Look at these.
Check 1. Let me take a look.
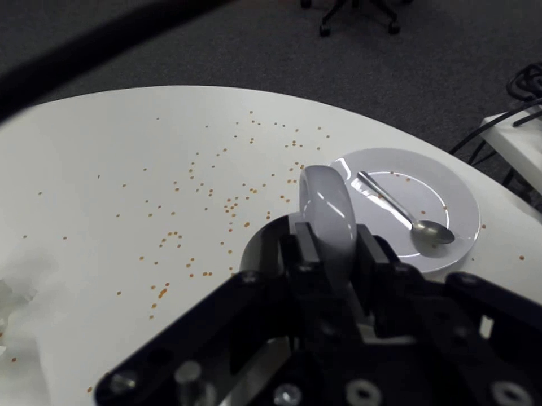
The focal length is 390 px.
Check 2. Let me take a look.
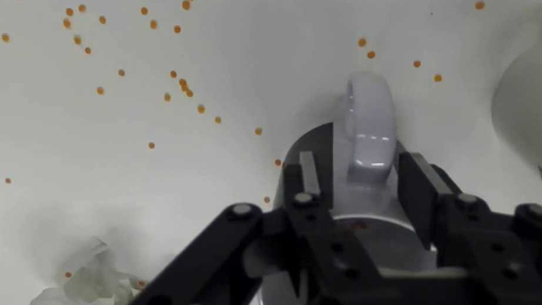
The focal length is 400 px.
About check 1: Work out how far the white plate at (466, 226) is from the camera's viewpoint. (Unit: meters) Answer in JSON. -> {"estimate_m": 0.443}
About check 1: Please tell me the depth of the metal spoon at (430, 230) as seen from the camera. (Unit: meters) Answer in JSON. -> {"estimate_m": 0.432}
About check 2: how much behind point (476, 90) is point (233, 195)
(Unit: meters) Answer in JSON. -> {"estimate_m": 0.053}
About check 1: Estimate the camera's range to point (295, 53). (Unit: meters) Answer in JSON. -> {"estimate_m": 2.112}
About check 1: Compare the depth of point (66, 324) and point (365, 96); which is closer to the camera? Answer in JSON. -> {"estimate": "point (66, 324)"}
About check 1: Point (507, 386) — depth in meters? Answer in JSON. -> {"estimate_m": 0.074}
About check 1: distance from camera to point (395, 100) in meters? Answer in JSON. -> {"estimate_m": 1.811}
